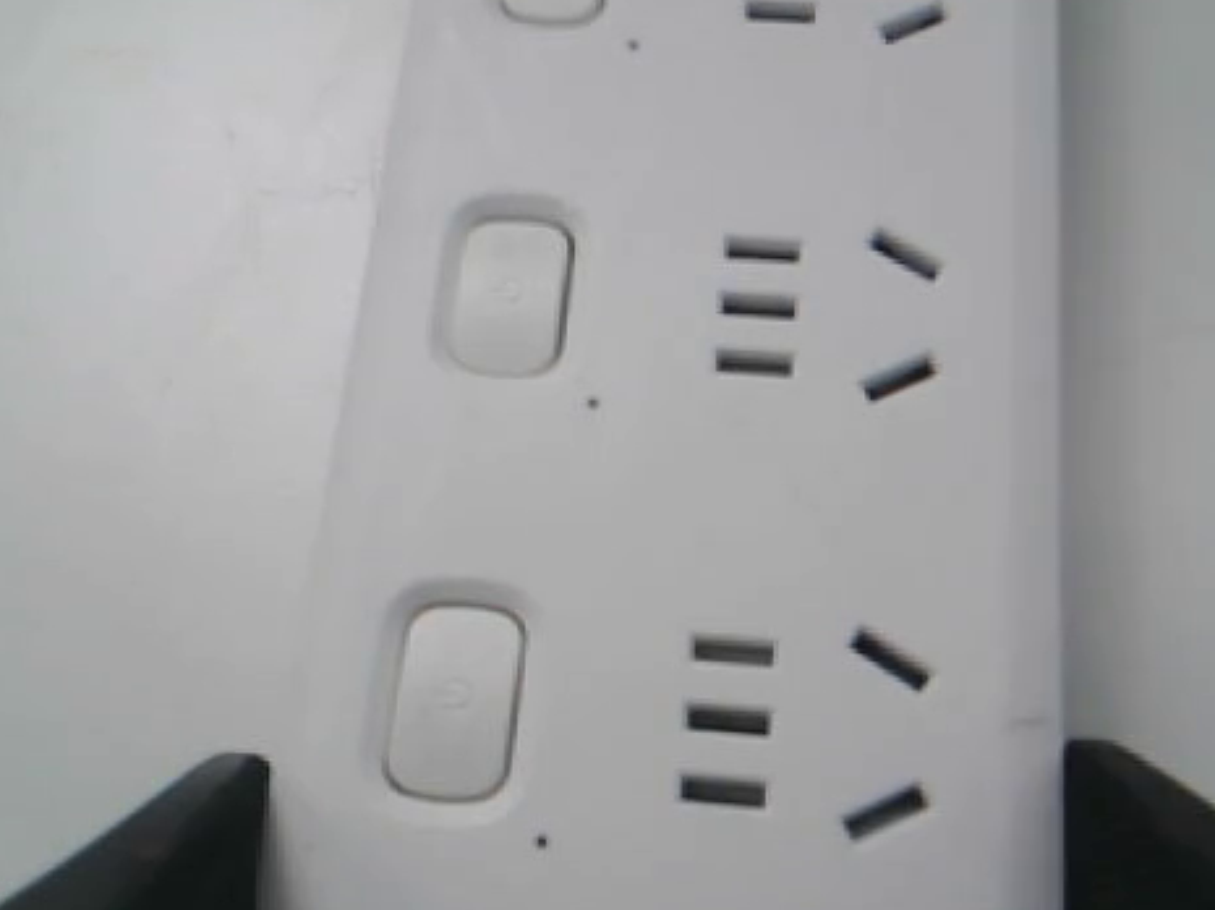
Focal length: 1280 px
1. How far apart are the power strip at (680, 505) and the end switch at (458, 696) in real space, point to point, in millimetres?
Around 25 millimetres.
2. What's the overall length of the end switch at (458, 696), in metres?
About 0.016 metres.
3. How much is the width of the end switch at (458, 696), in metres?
Probably around 0.010 metres.
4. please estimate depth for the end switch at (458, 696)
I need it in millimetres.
The depth is 108 millimetres.
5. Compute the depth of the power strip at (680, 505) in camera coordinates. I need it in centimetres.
Close to 11.1 centimetres.
